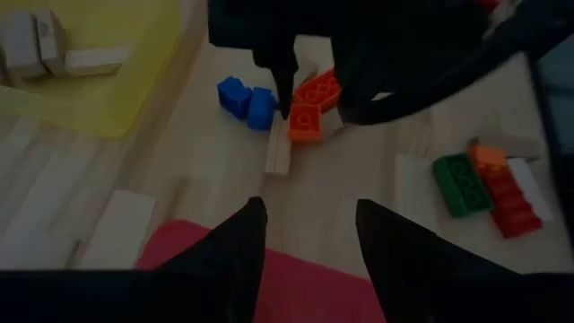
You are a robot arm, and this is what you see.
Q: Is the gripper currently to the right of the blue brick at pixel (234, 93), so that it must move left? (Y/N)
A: Y
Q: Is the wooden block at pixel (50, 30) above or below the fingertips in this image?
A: above
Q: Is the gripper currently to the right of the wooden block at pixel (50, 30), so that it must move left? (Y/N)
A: Y
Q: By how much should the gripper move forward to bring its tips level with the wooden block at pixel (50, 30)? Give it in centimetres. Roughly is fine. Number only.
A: 24
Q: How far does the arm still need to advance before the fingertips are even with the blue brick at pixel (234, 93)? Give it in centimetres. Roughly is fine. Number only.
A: 21
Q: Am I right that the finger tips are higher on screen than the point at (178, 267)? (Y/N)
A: Y
